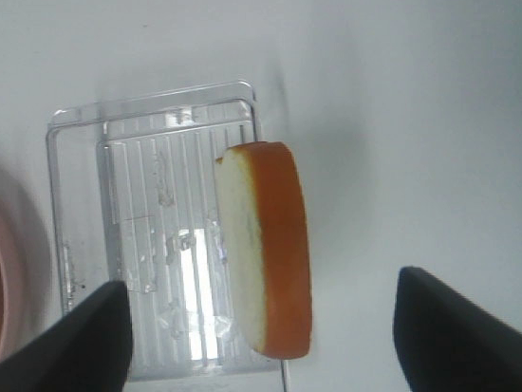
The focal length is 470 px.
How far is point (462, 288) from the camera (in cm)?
30.5
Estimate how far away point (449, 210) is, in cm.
30.6
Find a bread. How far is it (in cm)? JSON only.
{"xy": [263, 216], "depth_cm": 18.8}
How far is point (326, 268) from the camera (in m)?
0.318
